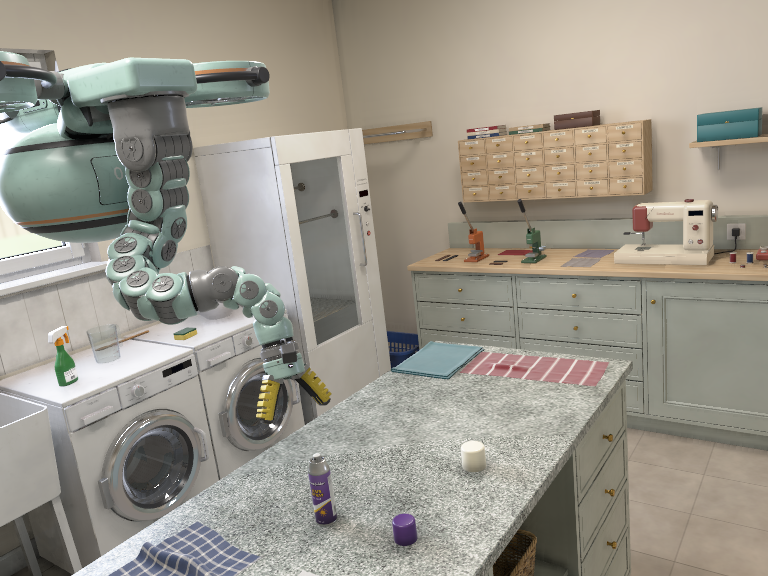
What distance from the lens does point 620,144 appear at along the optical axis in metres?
3.306

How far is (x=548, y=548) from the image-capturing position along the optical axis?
1.717 m

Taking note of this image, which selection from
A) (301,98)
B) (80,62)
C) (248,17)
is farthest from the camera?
(301,98)

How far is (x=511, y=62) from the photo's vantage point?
371.5 centimetres

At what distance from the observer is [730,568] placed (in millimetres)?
2269

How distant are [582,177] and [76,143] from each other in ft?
9.394

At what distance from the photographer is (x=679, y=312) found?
9.870 feet

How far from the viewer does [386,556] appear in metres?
1.197

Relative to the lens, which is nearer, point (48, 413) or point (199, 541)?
point (199, 541)

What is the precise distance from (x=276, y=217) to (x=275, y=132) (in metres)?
0.972

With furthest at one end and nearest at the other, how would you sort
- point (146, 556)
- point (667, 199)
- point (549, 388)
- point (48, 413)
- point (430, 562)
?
point (667, 199) > point (48, 413) > point (549, 388) > point (146, 556) > point (430, 562)

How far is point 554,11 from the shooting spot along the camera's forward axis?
350.3 centimetres

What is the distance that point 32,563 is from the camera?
2647 mm

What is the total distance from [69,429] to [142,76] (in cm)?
172.9

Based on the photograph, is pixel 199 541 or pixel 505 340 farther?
pixel 505 340

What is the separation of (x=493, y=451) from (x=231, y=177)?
2.289 meters

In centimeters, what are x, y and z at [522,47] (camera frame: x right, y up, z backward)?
(80.8, 140.3, -365.5)

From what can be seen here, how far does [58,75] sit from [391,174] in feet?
11.117

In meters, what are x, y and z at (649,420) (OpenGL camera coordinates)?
(1.386, -0.692, -3.273)

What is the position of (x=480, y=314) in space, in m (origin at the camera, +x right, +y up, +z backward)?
(0.559, -0.154, -3.632)

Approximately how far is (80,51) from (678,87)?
2.954 metres

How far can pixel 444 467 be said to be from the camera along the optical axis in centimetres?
148.8

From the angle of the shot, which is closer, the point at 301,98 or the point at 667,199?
the point at 667,199
